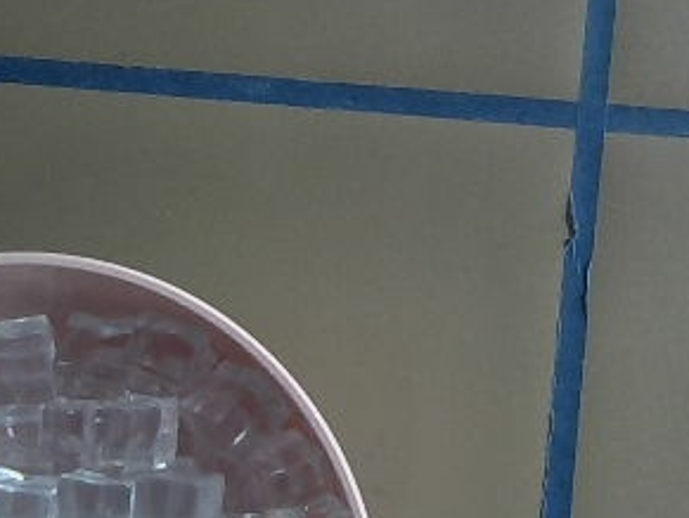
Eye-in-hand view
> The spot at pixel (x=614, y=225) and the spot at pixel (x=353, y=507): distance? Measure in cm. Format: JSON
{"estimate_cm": 14.9}
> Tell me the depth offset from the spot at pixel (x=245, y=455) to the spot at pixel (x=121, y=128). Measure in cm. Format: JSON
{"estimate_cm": 6.4}
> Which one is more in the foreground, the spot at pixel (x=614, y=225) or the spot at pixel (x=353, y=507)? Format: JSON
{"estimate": "spot at pixel (x=353, y=507)"}
